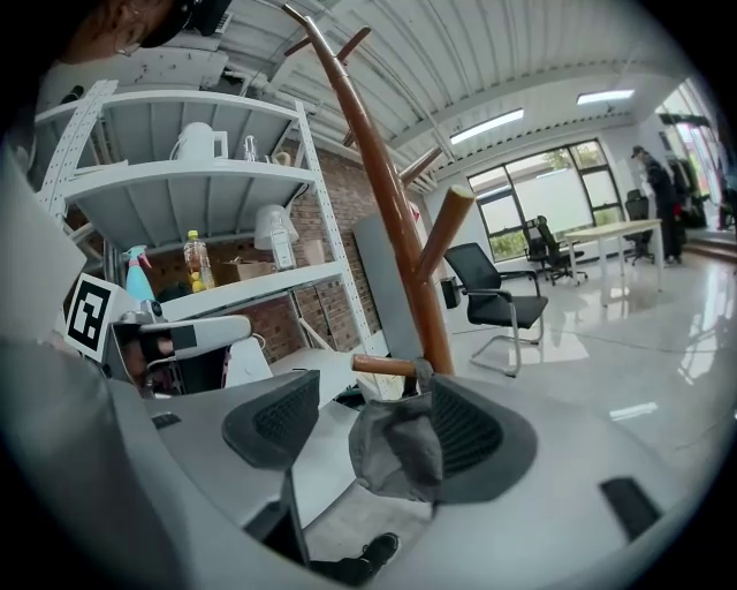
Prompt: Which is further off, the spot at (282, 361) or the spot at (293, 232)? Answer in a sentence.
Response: The spot at (282, 361) is the more distant one.

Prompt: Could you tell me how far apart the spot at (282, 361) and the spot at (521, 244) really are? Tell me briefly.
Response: Looks like 4.412 metres.

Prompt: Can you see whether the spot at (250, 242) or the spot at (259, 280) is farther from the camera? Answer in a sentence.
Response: The spot at (250, 242) lies farther out.

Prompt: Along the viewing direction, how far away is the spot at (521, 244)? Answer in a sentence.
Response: The spot at (521, 244) sits about 2.916 metres away.

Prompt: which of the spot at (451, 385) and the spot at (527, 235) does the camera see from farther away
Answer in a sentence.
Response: The spot at (527, 235) is the more distant one.

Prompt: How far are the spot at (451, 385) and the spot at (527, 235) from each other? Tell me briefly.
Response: Roughly 4.317 metres in a straight line.

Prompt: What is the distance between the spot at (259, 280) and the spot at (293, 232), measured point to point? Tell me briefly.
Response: Somewhere around 0.366 metres.

